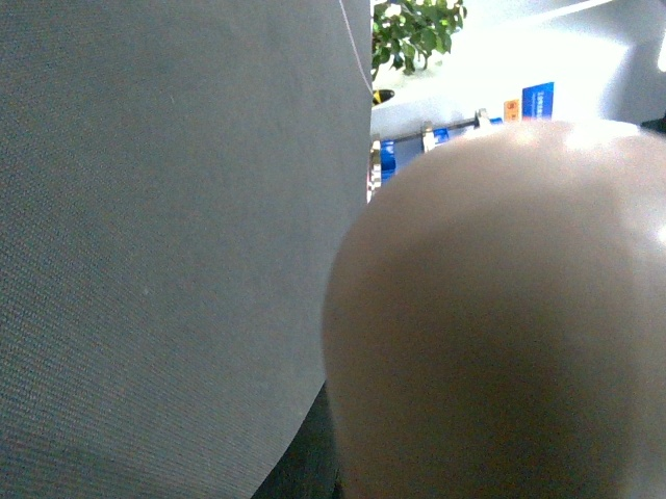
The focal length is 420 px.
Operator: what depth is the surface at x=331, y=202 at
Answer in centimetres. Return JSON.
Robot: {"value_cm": 66.4}
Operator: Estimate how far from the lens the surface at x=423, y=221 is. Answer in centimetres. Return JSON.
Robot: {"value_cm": 6.6}
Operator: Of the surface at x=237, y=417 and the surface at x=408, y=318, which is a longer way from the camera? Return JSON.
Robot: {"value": "surface at x=237, y=417"}
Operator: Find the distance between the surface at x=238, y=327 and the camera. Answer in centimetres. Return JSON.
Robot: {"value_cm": 33.3}
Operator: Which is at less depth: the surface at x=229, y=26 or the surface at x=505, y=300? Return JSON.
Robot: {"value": "surface at x=505, y=300"}
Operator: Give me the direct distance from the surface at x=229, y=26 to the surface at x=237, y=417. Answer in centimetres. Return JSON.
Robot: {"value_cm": 37.3}
